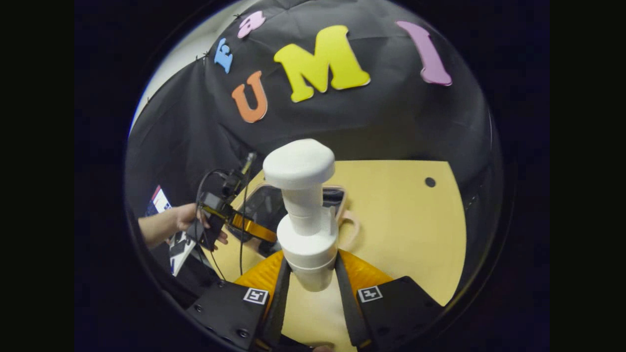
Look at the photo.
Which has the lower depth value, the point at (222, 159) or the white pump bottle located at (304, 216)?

the white pump bottle located at (304, 216)

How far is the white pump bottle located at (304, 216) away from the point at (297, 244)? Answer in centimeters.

approx. 2.7 cm

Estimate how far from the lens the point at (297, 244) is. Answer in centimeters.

approx. 9.4 cm

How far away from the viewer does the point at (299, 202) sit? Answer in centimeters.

approx. 7.8 cm

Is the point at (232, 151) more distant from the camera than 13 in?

yes

